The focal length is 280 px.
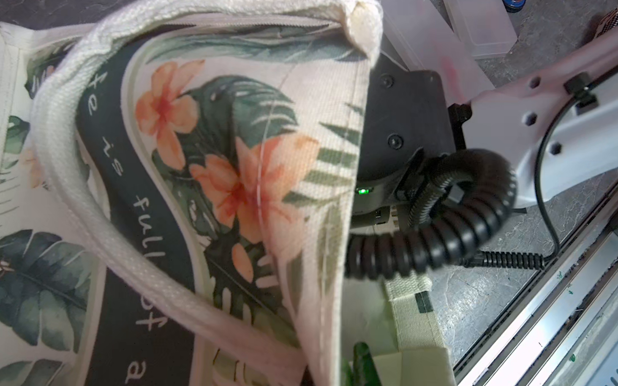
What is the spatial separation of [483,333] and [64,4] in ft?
2.042

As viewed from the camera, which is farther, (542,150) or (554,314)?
(554,314)

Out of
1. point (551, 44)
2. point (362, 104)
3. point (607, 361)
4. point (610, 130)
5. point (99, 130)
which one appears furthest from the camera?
point (551, 44)

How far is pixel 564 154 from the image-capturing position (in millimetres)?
126

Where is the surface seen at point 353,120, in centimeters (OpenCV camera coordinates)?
(1.4, -2.1, 8.8)

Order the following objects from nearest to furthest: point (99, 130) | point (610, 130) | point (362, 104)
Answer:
1. point (362, 104)
2. point (610, 130)
3. point (99, 130)

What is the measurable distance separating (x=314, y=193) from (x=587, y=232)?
40.6cm

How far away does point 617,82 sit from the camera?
4.40 inches

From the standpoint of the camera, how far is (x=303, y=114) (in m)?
0.091

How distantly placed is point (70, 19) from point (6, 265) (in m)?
0.328

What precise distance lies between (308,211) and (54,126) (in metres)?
0.149

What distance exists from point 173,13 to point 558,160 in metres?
0.188

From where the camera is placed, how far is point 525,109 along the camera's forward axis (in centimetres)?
13.9

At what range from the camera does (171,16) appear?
129mm

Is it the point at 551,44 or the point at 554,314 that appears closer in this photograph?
the point at 554,314

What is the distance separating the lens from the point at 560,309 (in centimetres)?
28.5

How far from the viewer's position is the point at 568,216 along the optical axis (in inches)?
12.38

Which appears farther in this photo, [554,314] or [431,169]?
[554,314]

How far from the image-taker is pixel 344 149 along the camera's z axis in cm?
8.5

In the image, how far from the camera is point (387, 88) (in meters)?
0.126

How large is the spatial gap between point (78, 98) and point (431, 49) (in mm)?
362

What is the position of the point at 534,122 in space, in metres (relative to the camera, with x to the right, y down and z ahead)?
(0.119, -0.035, 0.138)

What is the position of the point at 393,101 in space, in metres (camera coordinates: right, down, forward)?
(0.038, -0.038, 0.124)
